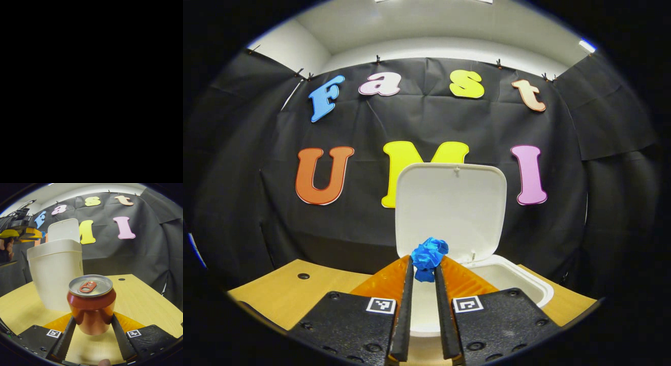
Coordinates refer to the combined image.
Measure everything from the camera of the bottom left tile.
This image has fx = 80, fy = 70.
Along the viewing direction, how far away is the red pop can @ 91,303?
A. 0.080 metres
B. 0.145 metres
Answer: A
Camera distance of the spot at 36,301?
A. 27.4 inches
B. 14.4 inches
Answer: B
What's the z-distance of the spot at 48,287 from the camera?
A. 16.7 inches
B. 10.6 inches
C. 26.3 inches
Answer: B
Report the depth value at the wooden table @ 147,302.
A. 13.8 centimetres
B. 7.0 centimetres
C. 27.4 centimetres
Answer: C
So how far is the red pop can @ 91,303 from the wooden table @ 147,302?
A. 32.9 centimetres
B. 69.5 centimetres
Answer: A
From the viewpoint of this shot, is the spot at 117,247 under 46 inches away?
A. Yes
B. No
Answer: A
